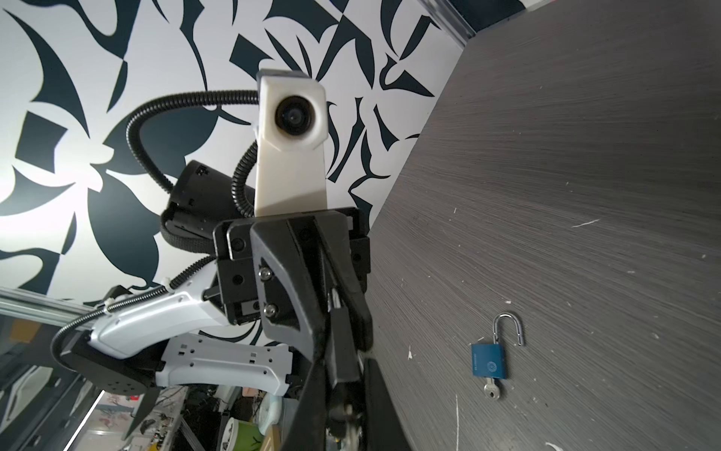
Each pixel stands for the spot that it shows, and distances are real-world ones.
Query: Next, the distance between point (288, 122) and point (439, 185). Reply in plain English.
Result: ~443 mm
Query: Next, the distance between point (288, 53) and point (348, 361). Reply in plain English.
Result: ~666 mm
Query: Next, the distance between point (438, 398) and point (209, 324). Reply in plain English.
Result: ~316 mm
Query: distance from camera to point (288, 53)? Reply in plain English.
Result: Estimated at 582 mm.
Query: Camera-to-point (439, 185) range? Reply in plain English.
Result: Close to 517 mm.
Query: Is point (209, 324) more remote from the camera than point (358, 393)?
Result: Yep.
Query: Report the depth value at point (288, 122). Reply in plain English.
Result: I'd say 137 mm.
